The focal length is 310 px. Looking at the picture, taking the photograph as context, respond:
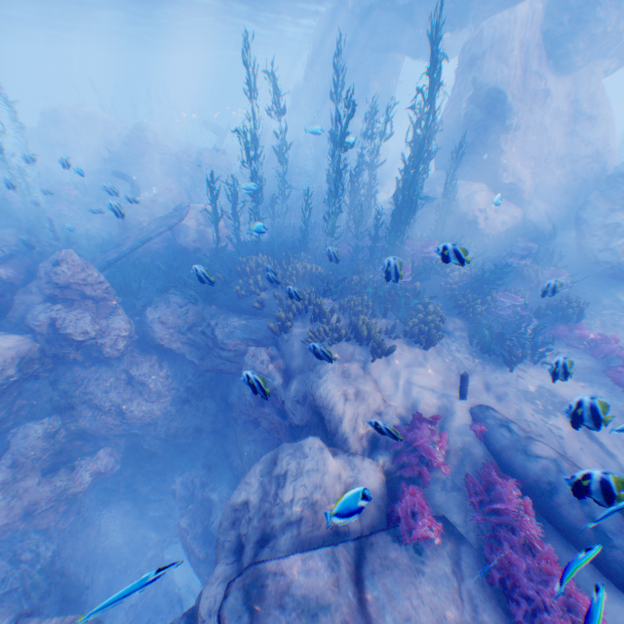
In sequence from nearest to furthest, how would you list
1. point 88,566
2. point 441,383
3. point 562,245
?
point 441,383
point 88,566
point 562,245

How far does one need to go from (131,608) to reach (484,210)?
2276 centimetres

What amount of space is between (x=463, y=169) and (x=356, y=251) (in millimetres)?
9343

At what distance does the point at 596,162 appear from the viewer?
16.3 meters

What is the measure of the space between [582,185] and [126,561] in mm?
27871

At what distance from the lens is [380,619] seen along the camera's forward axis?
436cm

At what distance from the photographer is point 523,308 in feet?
35.7

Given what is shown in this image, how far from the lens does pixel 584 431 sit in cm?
775

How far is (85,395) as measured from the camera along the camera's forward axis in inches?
399

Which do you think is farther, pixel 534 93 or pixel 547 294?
pixel 534 93

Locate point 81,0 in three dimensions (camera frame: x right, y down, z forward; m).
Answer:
(-18.72, -25.29, 25.33)

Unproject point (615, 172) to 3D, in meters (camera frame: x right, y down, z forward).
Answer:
(13.90, -6.40, 14.28)

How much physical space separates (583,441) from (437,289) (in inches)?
248

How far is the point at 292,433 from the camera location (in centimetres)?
918

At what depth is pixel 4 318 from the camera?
983 cm

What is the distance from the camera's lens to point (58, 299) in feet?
32.9

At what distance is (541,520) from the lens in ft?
19.7

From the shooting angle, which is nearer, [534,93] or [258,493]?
[258,493]

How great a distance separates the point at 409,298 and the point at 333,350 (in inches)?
152

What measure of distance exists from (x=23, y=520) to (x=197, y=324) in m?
7.37

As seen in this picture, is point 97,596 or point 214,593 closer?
point 214,593

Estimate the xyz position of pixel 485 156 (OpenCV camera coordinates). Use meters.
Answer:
(8.13, -7.31, 14.66)

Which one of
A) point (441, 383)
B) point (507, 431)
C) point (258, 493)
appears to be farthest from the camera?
point (441, 383)
